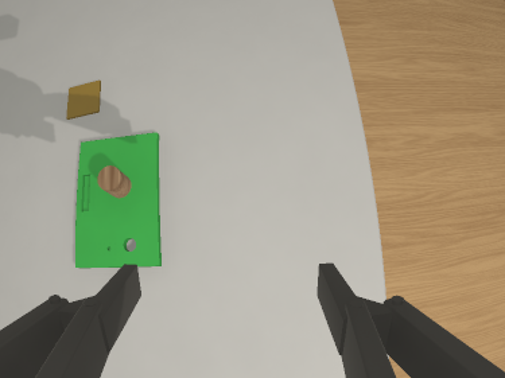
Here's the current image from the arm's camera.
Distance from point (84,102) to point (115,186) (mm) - 145 millimeters
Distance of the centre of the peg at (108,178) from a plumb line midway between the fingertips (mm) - 165 millimeters
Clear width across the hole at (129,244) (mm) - 14 millimeters
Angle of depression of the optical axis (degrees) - 75 degrees
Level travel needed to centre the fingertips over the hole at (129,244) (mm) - 123 millimeters
